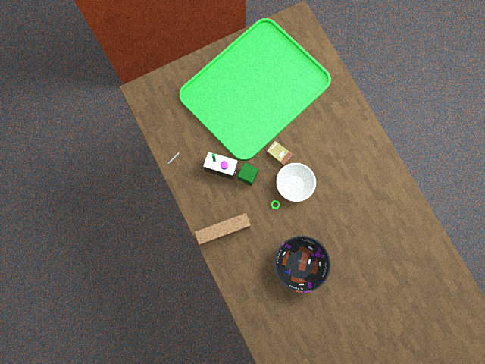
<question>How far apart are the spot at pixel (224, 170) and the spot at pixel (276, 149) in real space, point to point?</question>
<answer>5.5 inches</answer>
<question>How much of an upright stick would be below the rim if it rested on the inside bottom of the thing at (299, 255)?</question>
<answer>2.1 inches</answer>
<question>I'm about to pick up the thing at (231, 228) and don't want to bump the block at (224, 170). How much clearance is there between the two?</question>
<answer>3.6 inches</answer>
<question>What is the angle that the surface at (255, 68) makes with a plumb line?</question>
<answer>90°</answer>
